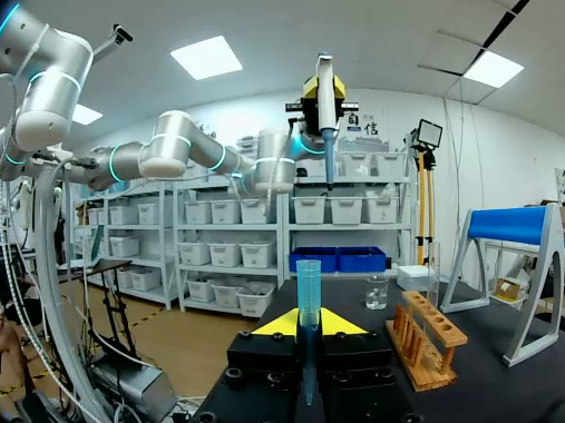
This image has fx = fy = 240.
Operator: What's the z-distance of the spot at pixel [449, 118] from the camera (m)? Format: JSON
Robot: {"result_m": 2.29}
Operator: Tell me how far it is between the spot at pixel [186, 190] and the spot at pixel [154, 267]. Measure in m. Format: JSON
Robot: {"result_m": 1.16}
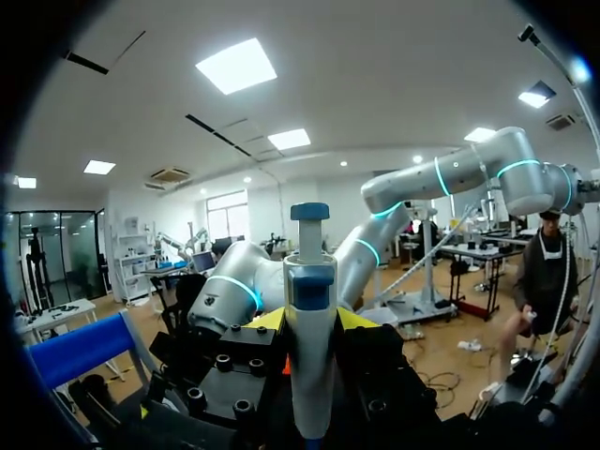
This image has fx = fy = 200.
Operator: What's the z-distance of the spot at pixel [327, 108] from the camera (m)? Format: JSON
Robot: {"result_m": 2.19}
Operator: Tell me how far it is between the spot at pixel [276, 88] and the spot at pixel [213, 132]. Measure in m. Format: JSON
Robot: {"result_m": 1.18}
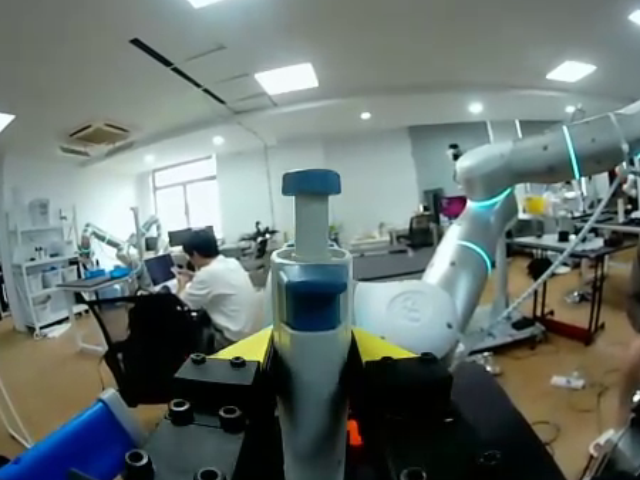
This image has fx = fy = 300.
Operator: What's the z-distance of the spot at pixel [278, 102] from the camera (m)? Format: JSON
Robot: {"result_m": 3.59}
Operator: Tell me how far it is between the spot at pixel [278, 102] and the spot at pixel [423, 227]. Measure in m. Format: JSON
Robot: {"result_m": 2.94}
